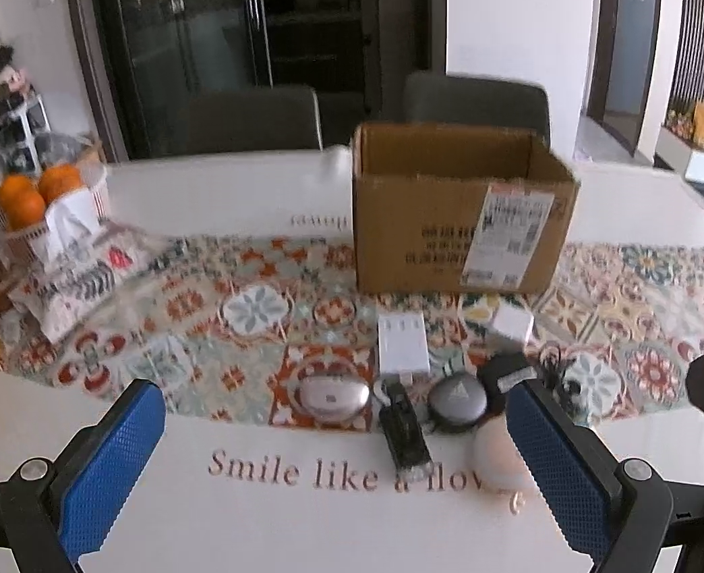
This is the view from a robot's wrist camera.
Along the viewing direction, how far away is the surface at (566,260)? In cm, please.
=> 52.0 centimetres
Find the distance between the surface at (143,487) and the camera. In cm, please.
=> 30.8 centimetres
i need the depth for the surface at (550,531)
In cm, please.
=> 26.9 centimetres
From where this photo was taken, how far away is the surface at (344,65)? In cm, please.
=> 297.7 centimetres
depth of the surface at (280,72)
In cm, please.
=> 306.3 centimetres
